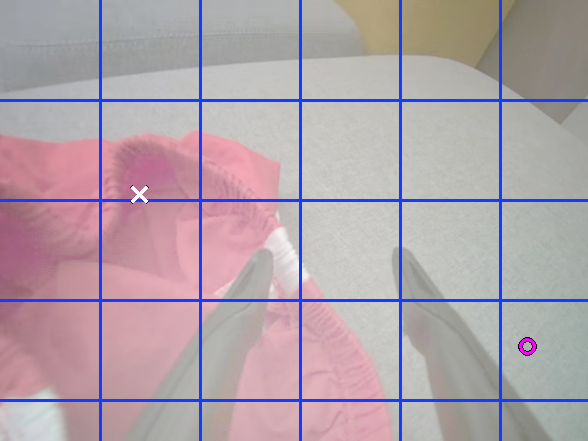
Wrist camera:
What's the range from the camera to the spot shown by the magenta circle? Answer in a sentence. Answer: The camera sees the spot shown by the magenta circle at a depth of 15.1 centimetres.
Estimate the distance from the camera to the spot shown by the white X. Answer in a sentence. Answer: The depth of the spot shown by the white X is 15.4 centimetres.
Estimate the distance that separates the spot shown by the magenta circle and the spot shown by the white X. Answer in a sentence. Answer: The actual distance between the spot shown by the magenta circle and the spot shown by the white X is close to 22.4 centimetres.
